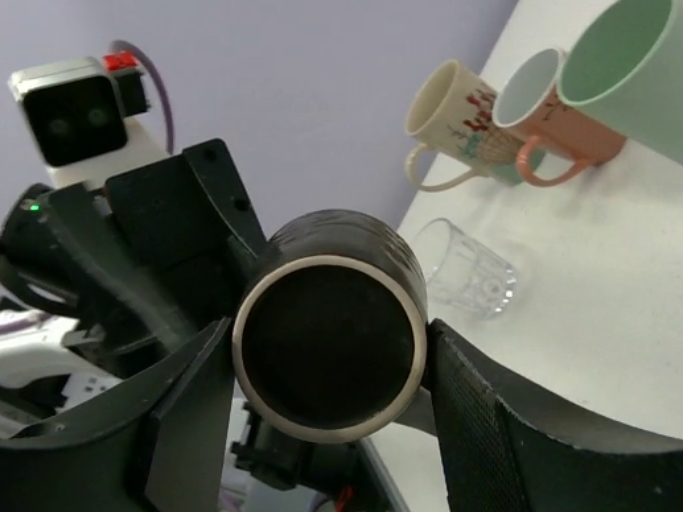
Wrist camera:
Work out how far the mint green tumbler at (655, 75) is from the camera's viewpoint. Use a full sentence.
In this image, the depth of the mint green tumbler at (655, 75) is roughly 30.4 cm.
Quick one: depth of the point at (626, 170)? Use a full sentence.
The point at (626, 170) appears at a camera distance of 45.2 cm.
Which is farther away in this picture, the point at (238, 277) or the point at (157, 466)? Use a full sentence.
Comparing the point at (238, 277) with the point at (157, 466), the object at greater depth is the point at (238, 277).
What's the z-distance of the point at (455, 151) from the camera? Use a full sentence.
In this image, the depth of the point at (455, 151) is roughly 56.2 cm.
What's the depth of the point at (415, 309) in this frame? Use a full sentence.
The point at (415, 309) lies at roughly 12.3 cm from the camera.
